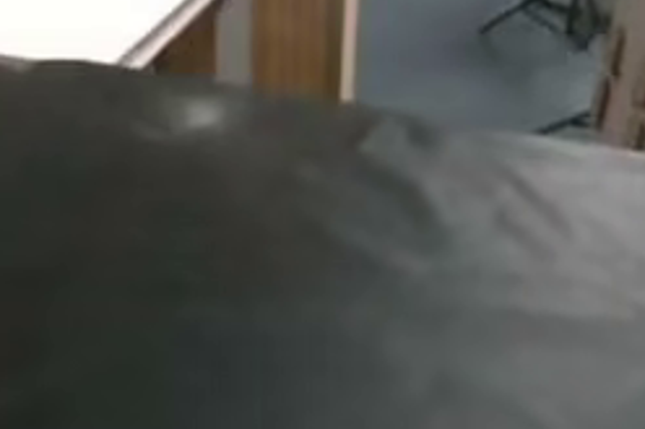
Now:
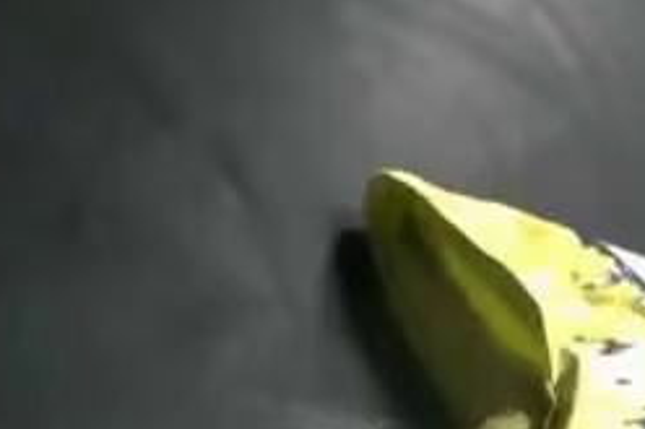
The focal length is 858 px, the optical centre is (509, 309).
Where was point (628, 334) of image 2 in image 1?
out of view
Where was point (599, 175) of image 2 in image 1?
out of view
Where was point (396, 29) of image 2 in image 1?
[449, 335]
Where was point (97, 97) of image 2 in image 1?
out of view
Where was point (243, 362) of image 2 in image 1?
out of view
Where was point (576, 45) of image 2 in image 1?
out of view
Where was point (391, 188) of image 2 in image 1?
out of view
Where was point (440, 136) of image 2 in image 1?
out of view
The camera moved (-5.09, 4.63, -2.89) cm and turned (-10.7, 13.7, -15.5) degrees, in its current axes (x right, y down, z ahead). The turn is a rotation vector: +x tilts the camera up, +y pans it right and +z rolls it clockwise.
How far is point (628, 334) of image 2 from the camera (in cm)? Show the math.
Match in image 1: out of view, so can't triangulate
Depth ≈ 28.9 cm
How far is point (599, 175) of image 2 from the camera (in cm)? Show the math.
Match in image 1: out of view, so can't triangulate
Depth ≈ 37.2 cm
